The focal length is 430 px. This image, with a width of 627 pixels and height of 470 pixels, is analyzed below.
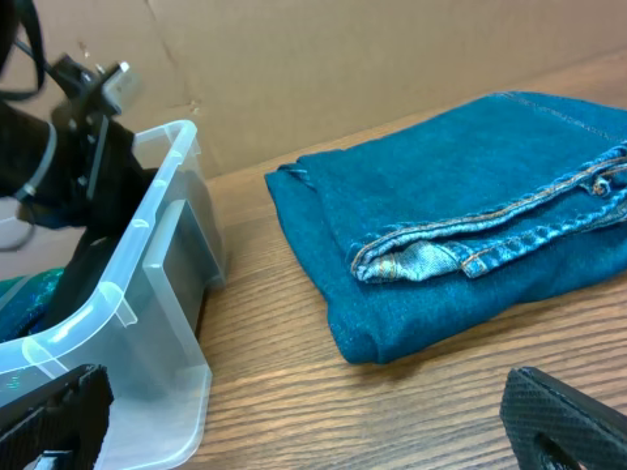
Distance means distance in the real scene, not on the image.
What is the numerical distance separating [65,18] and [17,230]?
0.272 meters

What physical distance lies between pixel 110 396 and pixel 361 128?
0.570 metres

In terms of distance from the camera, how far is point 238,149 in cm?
61.7

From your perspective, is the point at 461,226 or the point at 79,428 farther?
the point at 461,226

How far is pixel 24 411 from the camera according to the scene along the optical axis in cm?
6.8

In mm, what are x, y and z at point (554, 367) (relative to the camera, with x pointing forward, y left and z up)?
(250, -141, -78)

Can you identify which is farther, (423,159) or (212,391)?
(423,159)

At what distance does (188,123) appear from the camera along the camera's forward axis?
1.277 ft

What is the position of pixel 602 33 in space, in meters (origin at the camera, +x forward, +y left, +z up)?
(0.586, -0.400, 0.279)

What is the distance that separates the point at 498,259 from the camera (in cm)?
25.4

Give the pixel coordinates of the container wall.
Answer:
(140,325)

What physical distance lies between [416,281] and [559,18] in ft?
1.696

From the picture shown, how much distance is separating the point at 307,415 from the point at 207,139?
446 millimetres

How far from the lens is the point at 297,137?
61.8cm

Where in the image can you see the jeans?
[506, 223]

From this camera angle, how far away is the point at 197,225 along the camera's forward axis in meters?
0.365

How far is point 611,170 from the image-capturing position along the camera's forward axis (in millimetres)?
294

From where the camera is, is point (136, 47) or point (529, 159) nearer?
point (529, 159)

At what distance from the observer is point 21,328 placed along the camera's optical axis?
1.127 ft
